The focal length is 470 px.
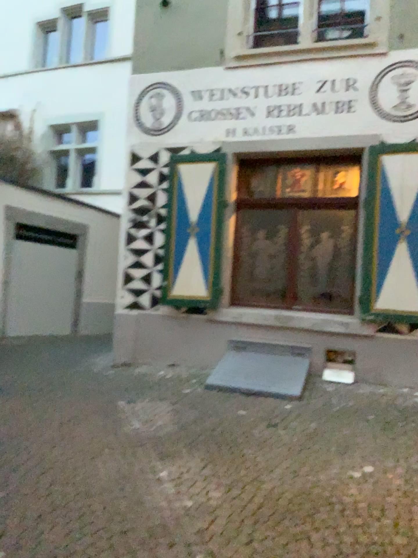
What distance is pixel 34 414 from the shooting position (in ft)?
12.6

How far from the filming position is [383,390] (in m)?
4.85

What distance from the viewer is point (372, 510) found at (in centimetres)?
257

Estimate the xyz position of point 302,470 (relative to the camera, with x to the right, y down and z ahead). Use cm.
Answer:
(62, 130, 306)

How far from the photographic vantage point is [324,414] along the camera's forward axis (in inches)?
165

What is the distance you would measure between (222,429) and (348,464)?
1069 mm

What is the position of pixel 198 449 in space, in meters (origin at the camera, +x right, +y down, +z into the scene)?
(-0.07, 1.29, 3.42)

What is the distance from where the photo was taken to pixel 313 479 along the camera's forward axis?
2939 mm

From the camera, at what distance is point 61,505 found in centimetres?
247

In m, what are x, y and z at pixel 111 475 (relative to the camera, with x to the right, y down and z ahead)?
(-0.61, 1.26, 2.91)

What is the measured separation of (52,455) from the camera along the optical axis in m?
3.09

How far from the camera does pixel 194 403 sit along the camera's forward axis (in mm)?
4480

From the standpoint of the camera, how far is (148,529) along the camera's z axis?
92.3 inches

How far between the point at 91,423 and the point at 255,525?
184cm
